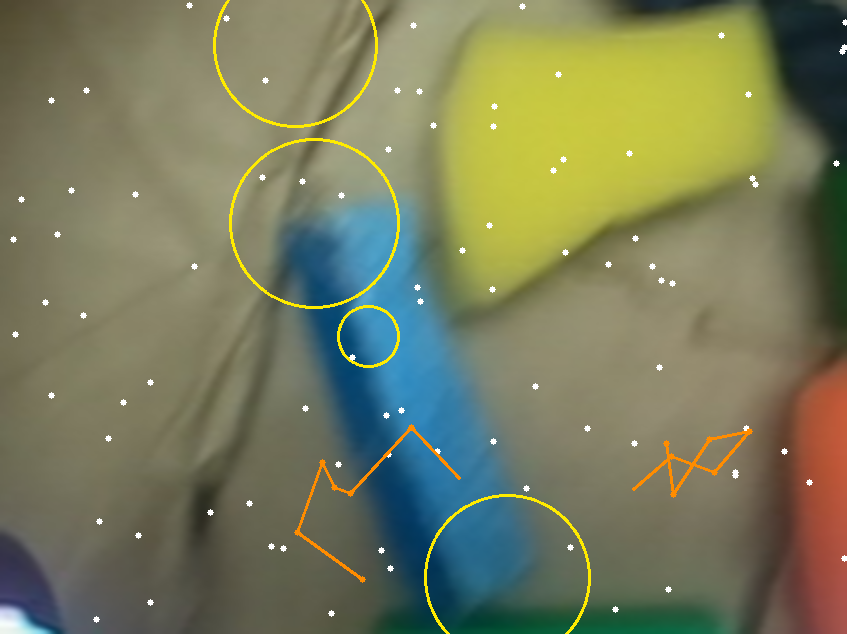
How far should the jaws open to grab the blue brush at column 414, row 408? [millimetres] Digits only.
21

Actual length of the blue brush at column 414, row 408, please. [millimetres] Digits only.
66

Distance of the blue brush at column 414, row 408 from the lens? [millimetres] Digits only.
179

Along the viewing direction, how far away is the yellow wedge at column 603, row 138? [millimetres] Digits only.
178

